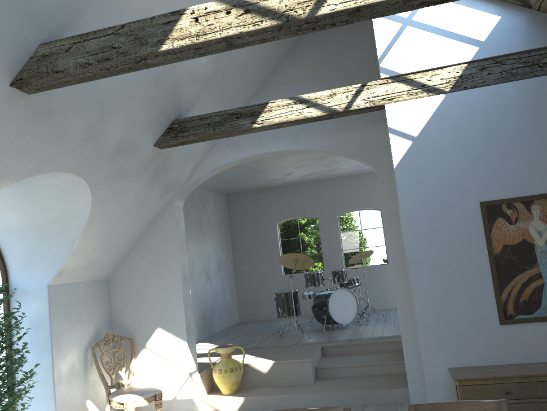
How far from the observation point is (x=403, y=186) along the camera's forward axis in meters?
4.50

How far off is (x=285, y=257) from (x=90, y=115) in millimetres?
5134

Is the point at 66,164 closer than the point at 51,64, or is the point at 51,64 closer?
the point at 51,64

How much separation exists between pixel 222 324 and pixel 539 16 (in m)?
7.98

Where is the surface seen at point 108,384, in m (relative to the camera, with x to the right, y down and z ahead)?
(-1.94, 2.11, 5.89)

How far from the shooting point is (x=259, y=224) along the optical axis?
11.5m

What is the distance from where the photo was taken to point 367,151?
5863 millimetres

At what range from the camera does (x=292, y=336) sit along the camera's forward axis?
8346 mm

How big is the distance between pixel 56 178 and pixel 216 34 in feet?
7.77

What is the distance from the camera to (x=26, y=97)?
340 centimetres

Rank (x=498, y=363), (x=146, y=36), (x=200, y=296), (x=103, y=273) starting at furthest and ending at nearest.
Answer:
(x=200, y=296)
(x=103, y=273)
(x=498, y=363)
(x=146, y=36)

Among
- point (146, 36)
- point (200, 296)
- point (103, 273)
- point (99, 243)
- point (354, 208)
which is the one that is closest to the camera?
point (146, 36)

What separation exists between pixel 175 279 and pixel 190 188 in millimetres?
1185

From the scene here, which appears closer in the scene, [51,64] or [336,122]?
[51,64]

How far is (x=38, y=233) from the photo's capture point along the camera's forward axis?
17.4 ft

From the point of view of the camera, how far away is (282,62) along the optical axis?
20.4 feet

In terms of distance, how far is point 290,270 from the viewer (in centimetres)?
1131

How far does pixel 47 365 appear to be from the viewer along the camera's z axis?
5.32 m

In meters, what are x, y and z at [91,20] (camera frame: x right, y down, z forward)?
(-1.24, -1.26, 3.40)

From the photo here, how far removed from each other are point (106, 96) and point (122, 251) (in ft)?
8.99

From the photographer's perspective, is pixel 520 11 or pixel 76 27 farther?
pixel 520 11

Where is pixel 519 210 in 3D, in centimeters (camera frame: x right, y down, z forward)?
(208, 4, 425)

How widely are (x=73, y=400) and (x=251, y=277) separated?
6.13 m
